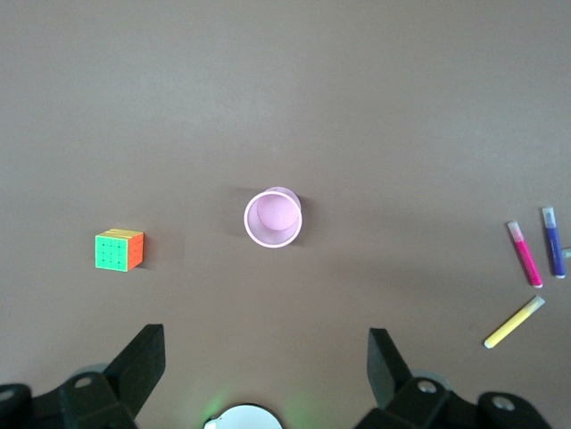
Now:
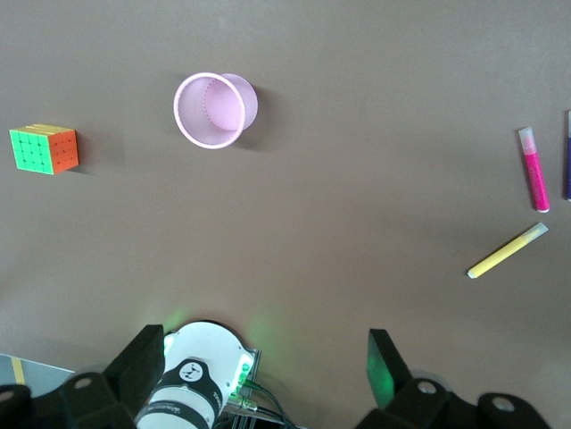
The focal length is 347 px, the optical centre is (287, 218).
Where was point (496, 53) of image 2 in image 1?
[482, 168]
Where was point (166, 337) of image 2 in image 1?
[207, 422]
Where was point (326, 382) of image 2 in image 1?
out of view
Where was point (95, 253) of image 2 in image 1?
hidden
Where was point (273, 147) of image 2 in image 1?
[313, 242]
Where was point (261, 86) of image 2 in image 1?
[305, 196]
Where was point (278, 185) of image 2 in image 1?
[317, 273]
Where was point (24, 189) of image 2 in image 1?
[89, 284]
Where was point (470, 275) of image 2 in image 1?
[487, 345]
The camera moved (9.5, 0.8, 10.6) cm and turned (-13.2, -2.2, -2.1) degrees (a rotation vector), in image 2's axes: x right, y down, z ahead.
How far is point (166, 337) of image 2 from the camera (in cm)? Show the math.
Same point in image 1: (207, 422)
Lens distortion: small
With the camera's turn undone = (207, 422) rotated by (13.2, 2.2, 2.1) degrees = (223, 322)
Parallax in x = 223 − 166 = 57 px
Pixels from centre = 223 − 287 = -64 px
Depth = (focal length × move right − pixels from centre × move ahead) ÷ parallax = (347 × 9.5 − (-64) × 10.6) ÷ 57 = (3296.5 − (-678.4)) ÷ 57 = 3974.9 ÷ 57 = 69.7 cm
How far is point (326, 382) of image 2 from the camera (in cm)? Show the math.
Same point in image 1: out of view, so can't triangulate
Depth ≈ 70.6 cm
